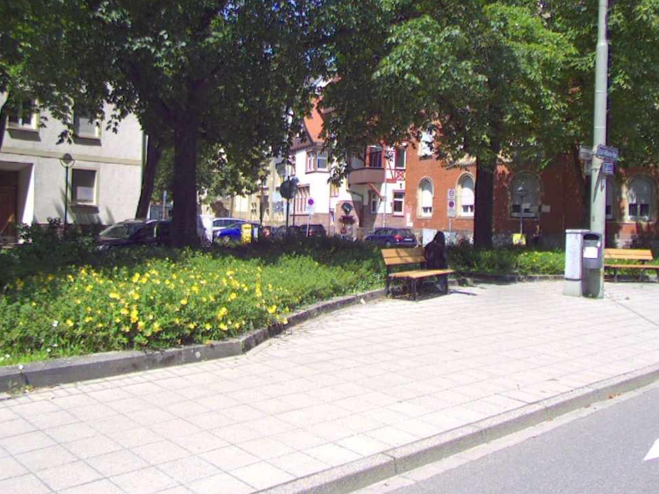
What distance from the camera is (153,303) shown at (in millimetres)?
6218

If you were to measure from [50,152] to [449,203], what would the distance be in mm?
21778

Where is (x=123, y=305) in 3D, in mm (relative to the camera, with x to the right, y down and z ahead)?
(-1908, 524, 5999)

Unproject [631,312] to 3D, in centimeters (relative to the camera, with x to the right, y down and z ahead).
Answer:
(497, 103, 1180)

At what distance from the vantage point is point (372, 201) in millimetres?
60780

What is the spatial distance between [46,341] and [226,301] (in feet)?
6.54

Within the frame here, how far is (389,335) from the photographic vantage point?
800cm

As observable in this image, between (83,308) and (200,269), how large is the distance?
10.7 feet

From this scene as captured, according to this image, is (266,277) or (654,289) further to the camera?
(654,289)

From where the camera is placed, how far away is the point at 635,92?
67.7 feet

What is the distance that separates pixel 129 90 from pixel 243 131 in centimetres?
535

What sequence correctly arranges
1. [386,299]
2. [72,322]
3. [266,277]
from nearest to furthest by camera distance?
[72,322] < [266,277] < [386,299]

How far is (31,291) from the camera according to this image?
6.05m

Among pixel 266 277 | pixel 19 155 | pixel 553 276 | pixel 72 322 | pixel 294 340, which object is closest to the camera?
pixel 72 322

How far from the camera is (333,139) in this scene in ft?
65.4

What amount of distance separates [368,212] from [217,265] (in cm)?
5242

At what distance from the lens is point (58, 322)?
5632 mm

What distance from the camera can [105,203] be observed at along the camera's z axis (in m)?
30.0

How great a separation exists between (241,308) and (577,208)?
3687cm

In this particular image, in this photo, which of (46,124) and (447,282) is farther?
(46,124)

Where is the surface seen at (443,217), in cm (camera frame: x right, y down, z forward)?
(725, -184, 4450)

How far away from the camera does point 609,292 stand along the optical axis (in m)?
14.7
